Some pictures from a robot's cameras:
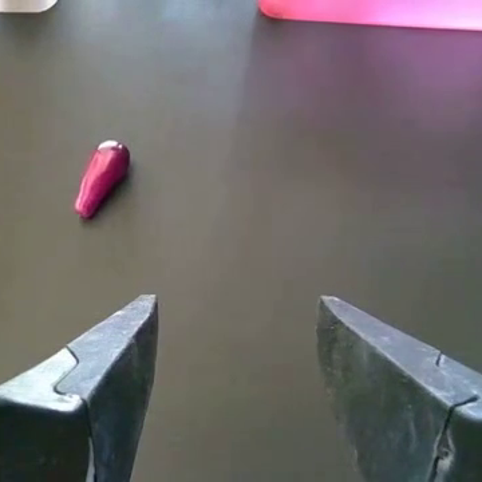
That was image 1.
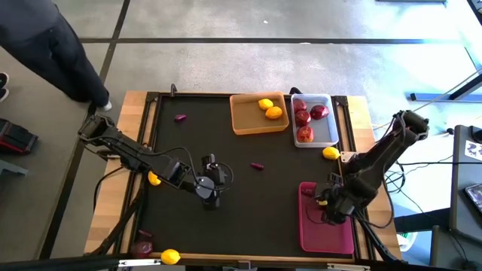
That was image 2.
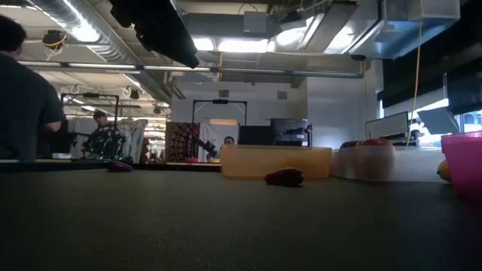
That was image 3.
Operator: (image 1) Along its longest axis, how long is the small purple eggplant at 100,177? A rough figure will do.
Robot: 0.06 m.
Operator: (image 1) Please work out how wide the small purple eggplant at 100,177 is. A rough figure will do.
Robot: 0.02 m.
